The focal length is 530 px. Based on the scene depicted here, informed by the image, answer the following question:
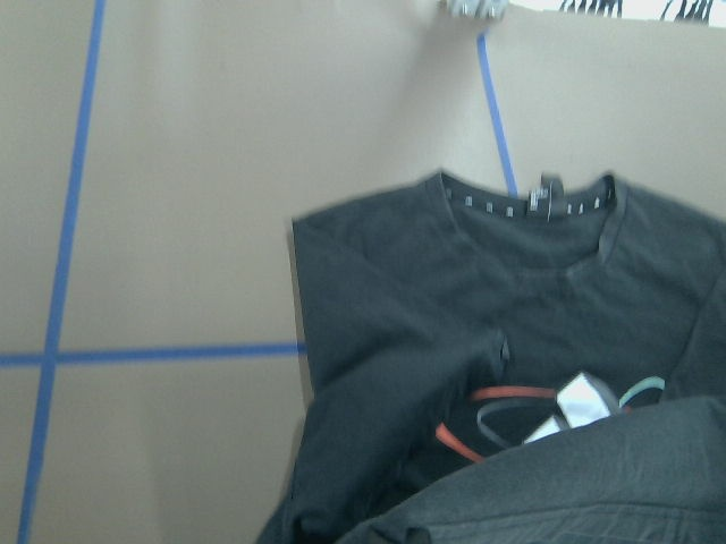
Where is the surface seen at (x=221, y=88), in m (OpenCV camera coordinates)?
(-0.127, -0.166, 0.471)

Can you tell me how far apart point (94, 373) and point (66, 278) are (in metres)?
0.076

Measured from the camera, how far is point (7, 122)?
427mm

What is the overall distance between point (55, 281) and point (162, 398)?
0.120 m

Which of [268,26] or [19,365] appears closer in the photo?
[19,365]

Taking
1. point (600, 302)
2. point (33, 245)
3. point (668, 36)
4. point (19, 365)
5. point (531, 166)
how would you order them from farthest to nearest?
point (668, 36), point (531, 166), point (600, 302), point (33, 245), point (19, 365)

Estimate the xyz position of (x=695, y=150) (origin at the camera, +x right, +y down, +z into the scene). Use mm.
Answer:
(338, -127, 535)

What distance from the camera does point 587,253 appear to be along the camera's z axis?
17.84 inches

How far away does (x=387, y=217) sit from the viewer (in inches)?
17.36

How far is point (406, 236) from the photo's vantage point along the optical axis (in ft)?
1.425

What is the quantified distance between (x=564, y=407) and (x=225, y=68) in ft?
1.317

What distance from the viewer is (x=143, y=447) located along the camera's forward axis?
35.9cm

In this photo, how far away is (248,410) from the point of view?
0.378 m

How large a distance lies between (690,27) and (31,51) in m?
0.681

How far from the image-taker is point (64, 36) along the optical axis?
0.464 metres

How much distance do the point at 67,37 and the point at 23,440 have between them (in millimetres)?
342

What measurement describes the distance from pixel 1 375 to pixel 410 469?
0.948 ft

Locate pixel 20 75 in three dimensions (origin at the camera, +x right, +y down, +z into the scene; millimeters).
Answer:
(-290, -169, 444)

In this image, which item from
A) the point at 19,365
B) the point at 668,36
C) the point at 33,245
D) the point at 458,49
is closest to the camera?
the point at 19,365

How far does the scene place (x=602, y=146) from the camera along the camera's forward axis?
1.696ft

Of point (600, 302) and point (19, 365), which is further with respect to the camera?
point (600, 302)

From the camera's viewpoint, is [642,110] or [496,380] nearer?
[496,380]

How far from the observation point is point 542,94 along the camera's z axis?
0.528 metres
